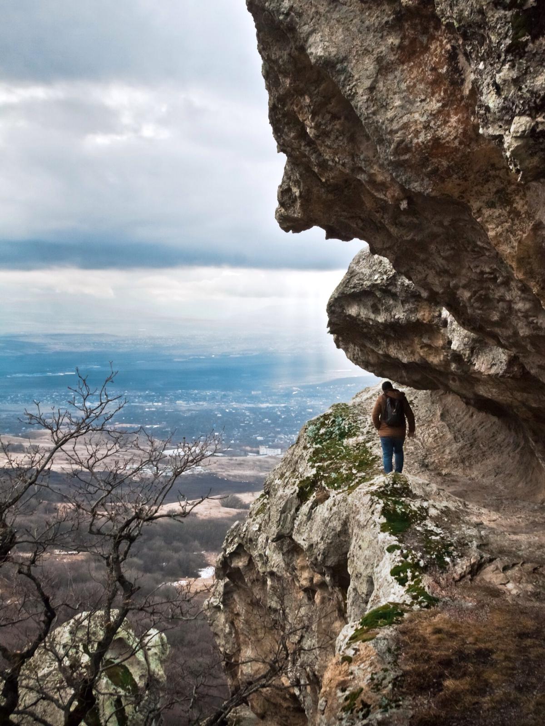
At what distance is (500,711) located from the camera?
537 cm

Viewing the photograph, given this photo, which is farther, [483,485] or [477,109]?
[483,485]

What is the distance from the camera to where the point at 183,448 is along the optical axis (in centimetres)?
1559

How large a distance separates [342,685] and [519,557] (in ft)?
16.8

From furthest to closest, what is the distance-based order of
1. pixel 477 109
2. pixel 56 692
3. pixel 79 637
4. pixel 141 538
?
pixel 141 538
pixel 79 637
pixel 56 692
pixel 477 109

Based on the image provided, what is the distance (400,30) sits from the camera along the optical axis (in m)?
7.16

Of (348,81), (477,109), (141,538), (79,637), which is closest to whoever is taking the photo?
(477,109)

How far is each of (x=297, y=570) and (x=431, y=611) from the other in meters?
8.57

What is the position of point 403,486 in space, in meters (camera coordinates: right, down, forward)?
(3.26, 3.09, 12.17)

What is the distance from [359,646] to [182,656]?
37142mm

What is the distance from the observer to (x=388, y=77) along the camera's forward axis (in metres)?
7.43

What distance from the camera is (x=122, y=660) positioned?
38.4ft

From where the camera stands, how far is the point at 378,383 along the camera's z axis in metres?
24.7

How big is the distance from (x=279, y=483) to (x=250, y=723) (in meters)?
10.4

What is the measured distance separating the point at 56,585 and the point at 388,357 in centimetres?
1902

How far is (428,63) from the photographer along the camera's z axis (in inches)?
278

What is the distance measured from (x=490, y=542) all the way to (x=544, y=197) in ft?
23.1

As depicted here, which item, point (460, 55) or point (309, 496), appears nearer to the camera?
point (460, 55)

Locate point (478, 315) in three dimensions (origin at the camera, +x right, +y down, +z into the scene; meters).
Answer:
(4.39, -1.01, 10.37)

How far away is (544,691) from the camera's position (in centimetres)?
563

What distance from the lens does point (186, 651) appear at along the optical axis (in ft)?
129

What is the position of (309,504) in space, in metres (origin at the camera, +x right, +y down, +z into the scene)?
(1.17, 4.51, 15.53)
